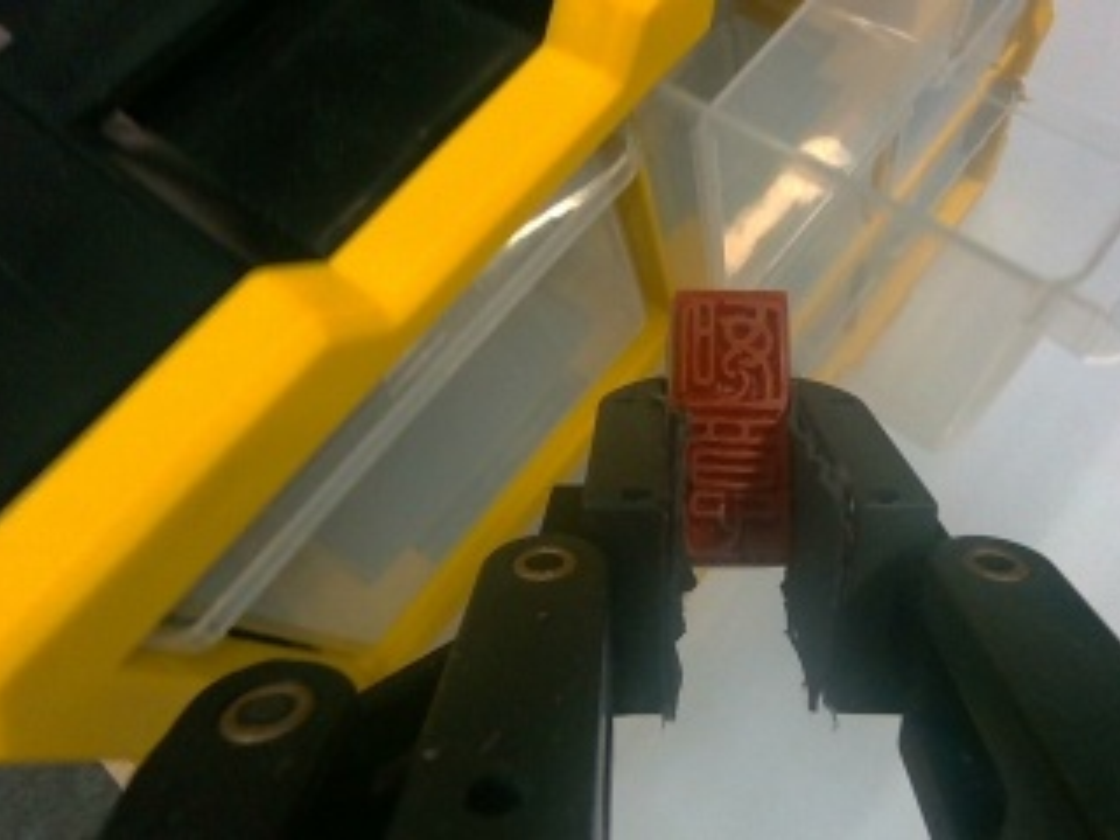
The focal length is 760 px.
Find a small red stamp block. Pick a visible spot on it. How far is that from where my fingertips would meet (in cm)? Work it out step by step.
Where the fingertips would meet: at (723, 464), depth ≈ 11.2 cm
Small red stamp block: at (729, 330), depth ≈ 10.9 cm
Forward = object depth - fingertip depth = 10.9 - 11.2 = -0.3 cm
Right of the fingertips ≈ 0.1 cm
Down from the fingertips ≈ -1.9 cm
Straight-line distance = √(forward² + right² + down²) = √((-0.3)² + 0.1² + (-1.9)²) = 1.9 cm
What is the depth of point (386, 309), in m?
0.110
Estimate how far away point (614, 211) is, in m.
0.162
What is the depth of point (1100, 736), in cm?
5.2
